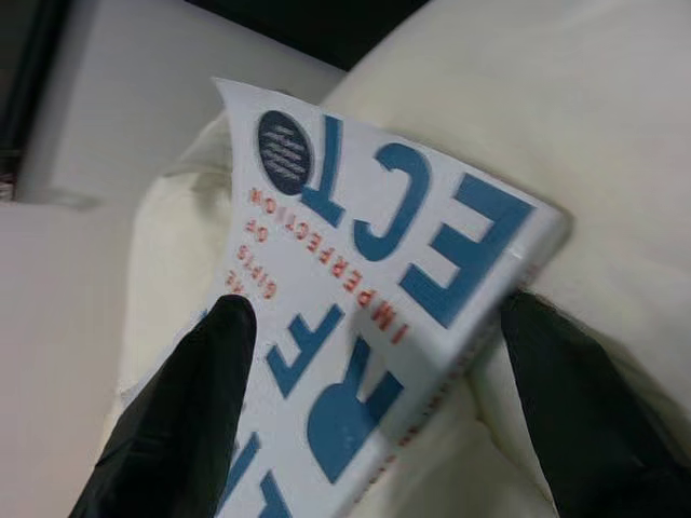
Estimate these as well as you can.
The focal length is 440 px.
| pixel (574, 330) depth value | 8 centimetres |
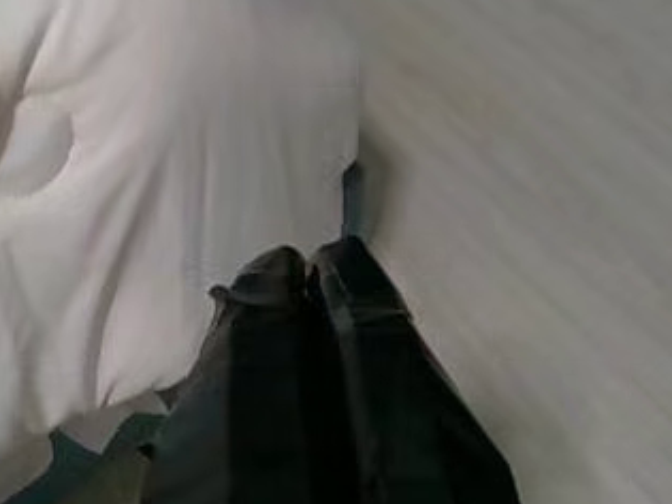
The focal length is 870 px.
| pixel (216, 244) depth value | 37 centimetres |
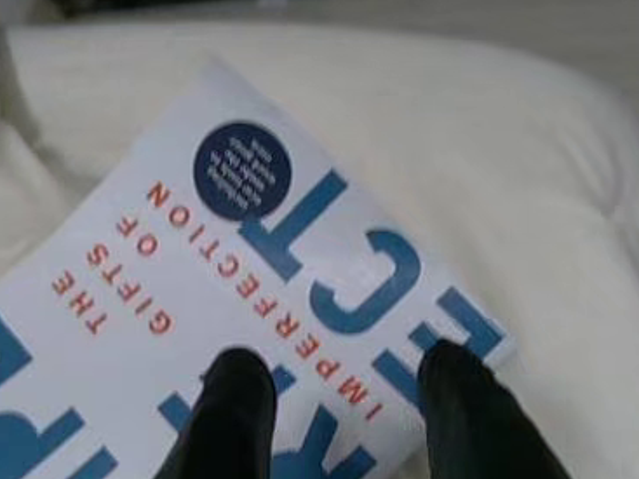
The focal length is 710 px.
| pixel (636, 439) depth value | 22 centimetres |
